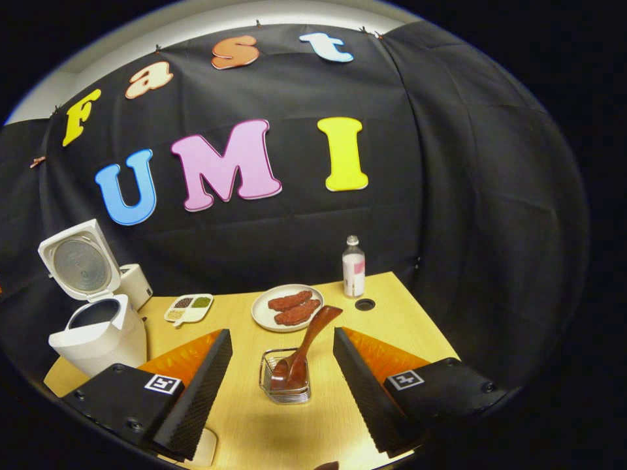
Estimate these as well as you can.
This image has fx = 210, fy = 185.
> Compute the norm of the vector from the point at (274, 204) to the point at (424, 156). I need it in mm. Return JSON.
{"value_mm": 636}
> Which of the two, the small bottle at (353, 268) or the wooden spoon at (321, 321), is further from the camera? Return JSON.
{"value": "small bottle"}
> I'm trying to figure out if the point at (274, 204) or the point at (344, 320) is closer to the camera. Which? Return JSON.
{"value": "point at (344, 320)"}
